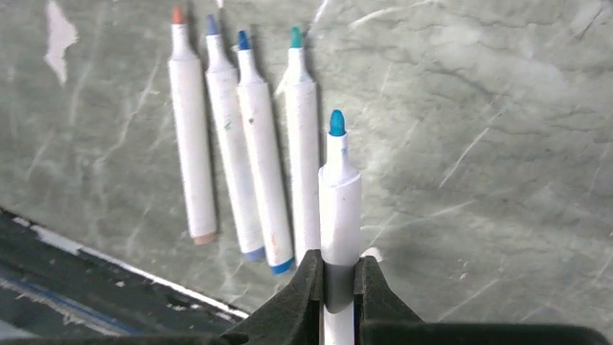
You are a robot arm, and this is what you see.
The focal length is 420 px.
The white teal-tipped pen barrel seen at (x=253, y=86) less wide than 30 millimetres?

yes

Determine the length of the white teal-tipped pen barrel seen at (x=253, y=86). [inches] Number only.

4.3

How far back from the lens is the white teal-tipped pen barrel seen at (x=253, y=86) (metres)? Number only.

0.167

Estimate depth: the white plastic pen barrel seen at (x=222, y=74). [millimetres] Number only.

168

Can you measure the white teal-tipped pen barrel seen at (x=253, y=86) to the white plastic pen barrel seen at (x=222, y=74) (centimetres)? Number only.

1.4

